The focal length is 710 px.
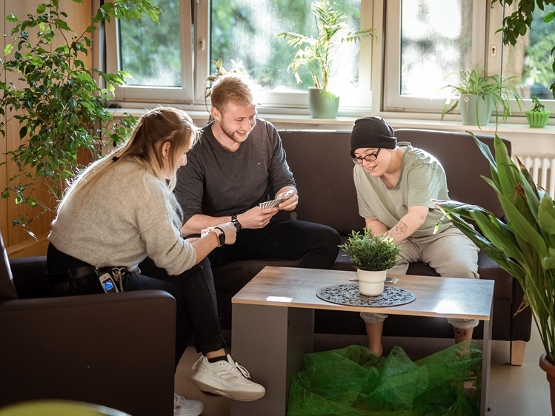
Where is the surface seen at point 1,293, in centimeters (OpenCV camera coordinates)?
(-74, 23, 191)

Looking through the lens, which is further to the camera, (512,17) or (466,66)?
(466,66)

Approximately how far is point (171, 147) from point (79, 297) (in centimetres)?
61

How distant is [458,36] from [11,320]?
347 centimetres

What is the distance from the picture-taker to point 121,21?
15.8 feet

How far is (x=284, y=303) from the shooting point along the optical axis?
221cm

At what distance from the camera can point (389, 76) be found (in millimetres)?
4569

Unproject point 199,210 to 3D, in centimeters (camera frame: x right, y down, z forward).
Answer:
(-34, 1, 314)

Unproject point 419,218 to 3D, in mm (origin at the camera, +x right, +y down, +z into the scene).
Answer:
(574, 44, 2882)

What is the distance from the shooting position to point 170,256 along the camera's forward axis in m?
2.24

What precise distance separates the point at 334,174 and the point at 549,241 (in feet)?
5.51

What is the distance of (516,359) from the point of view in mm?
2962

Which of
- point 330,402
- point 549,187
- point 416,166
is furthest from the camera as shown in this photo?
point 549,187

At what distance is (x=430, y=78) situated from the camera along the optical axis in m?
4.52

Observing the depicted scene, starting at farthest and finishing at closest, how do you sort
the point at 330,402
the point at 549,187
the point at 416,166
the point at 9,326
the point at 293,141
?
the point at 549,187, the point at 293,141, the point at 416,166, the point at 330,402, the point at 9,326

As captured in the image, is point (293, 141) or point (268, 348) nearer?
point (268, 348)

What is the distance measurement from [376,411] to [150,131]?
1.17 meters

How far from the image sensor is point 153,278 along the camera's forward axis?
2.45 meters

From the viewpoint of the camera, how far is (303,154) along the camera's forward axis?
3.54 meters

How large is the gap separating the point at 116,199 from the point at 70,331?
45cm

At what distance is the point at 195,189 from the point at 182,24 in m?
1.93

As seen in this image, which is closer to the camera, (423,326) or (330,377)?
(330,377)

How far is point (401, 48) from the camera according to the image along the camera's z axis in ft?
14.9
